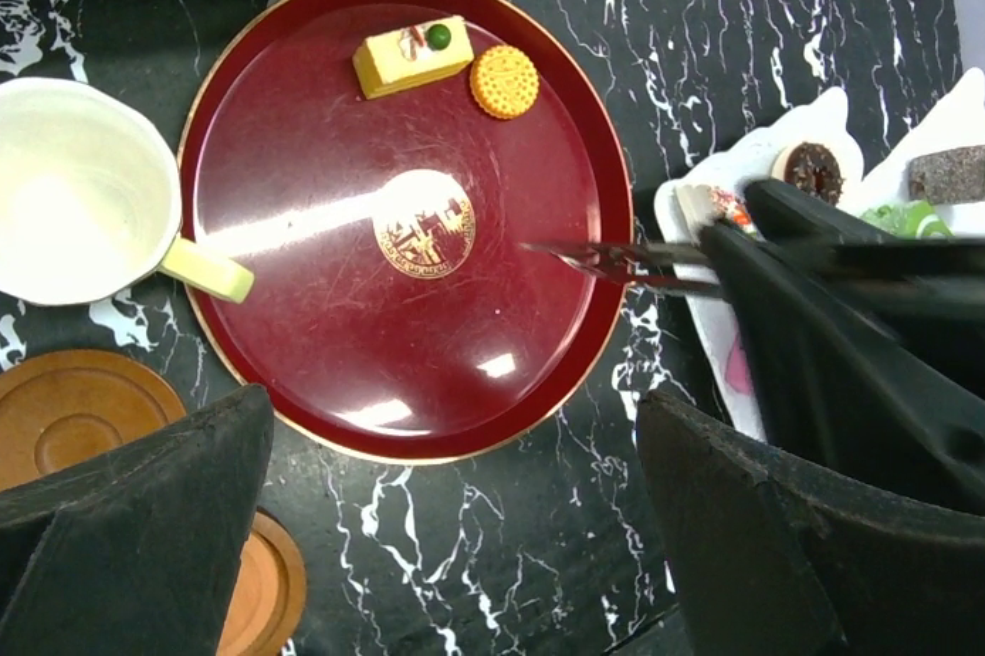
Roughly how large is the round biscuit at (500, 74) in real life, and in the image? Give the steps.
Actual span ≈ 4.8 cm
Edge pixels: (487, 48), (521, 116)
Span in the image = √((521 - 487)² + (116 - 48)²) = 76 px
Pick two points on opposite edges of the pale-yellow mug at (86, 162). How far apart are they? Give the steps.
Actual span ≈ 8.0 cm
Edge pixels: (85, 86), (88, 302)
Span in the image = √((88 - 85)² + (302 - 86)²) = 216 px
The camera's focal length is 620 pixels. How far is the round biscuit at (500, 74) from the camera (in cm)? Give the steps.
Distance from the camera = focal length · actual span / span in the image = 620 · 4.8 / 76 = 39.2 cm
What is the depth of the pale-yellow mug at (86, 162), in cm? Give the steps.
Distance from the camera = focal length · actual span / span in the image = 620 · 8.0 / 216 = 23.0 cm
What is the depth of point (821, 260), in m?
0.16
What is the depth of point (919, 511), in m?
0.07
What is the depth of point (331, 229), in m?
0.38
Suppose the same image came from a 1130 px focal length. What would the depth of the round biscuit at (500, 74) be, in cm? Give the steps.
Distance from the camera = focal length · actual span / span in the image = 1130 · 4.8 / 76 = 71.4 cm
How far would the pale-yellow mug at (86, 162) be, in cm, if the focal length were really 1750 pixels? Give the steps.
Distance from the camera = focal length · actual span / span in the image = 1750 · 8.0 / 216 = 64.8 cm
